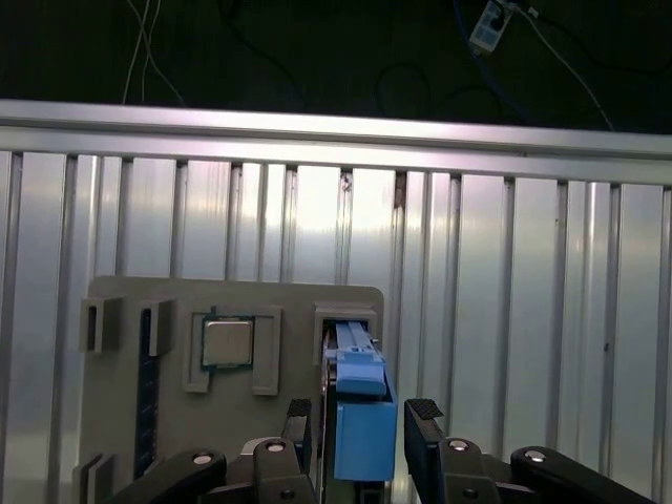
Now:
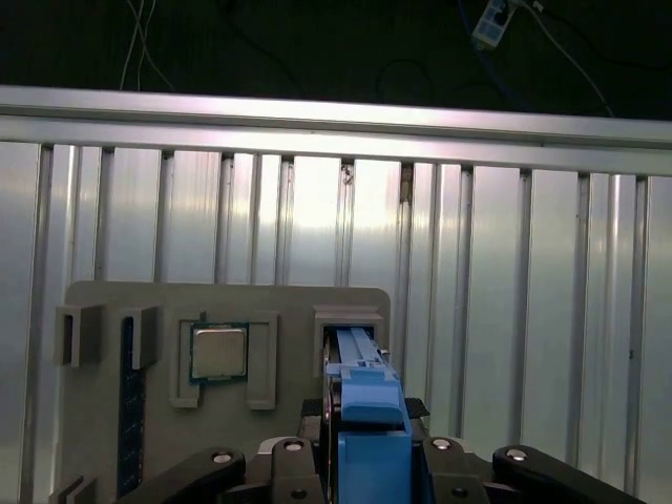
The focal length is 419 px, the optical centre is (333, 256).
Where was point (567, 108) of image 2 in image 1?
[562, 112]
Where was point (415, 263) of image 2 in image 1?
[408, 263]
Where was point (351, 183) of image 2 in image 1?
[349, 190]
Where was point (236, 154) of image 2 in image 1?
[245, 164]
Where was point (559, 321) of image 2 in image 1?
[539, 316]
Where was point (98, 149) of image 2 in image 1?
[118, 159]
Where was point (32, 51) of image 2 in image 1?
[39, 56]
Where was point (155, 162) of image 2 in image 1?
[171, 171]
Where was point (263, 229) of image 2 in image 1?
[269, 232]
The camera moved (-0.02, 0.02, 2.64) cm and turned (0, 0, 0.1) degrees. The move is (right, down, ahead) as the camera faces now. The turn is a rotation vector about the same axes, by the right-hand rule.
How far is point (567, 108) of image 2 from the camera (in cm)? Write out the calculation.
Match in image 1: (562, 112)
Lens distortion: small
Without the rotation = (562, 112) rotated by (0, 0, -0.1) degrees = (562, 112)
Disparity in x = 562 − 567 = -5 px, too small to triangulate
Estimated depth ≈ 113.5 cm
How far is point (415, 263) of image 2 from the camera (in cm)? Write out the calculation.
Match in image 1: (408, 263)
Lens distortion: small
Without the rotation = (408, 263) rotated by (0, 0, -0.1) degrees = (408, 263)
Disparity in x = 408 − 415 = -7 px, too small to triangulate
Estimated depth ≈ 27.8 cm
